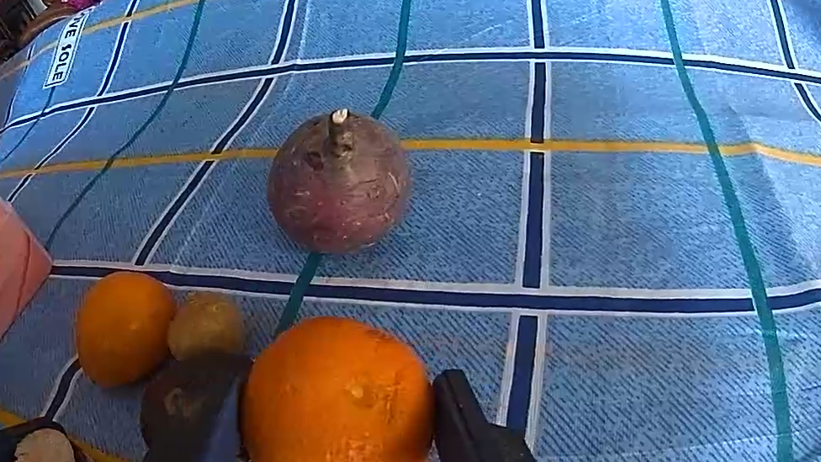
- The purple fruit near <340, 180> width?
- 4.5 cm
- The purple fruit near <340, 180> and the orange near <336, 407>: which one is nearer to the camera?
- the orange
